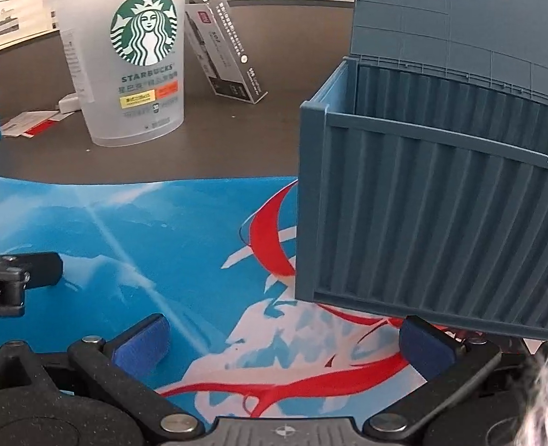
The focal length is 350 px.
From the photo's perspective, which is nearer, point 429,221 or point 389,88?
point 429,221

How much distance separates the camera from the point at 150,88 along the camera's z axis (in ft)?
1.03

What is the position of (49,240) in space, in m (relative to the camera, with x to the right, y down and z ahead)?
(-0.155, 0.011, 0.212)

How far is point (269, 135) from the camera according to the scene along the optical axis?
1.120 ft

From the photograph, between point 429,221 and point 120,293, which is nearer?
point 429,221

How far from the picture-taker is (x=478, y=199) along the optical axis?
114 mm

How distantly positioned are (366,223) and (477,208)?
0.04 m

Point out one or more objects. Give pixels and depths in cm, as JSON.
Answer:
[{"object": "printed mat", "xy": [162, 223], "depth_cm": 22.5}, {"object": "blue container box", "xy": [477, 223], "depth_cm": 12.0}]

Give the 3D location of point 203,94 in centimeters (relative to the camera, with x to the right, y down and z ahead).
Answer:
(-9.7, -17.6, 46.3)

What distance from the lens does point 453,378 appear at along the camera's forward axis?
68 millimetres

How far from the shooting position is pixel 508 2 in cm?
16.1

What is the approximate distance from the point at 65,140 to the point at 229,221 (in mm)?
284

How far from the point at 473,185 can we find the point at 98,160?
1.048 ft

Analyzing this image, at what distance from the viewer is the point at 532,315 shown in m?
0.13

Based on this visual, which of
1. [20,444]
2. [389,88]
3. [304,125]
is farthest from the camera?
[389,88]

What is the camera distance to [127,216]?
0.763ft

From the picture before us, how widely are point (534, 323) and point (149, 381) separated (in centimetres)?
18.2

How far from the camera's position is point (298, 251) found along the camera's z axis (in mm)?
156
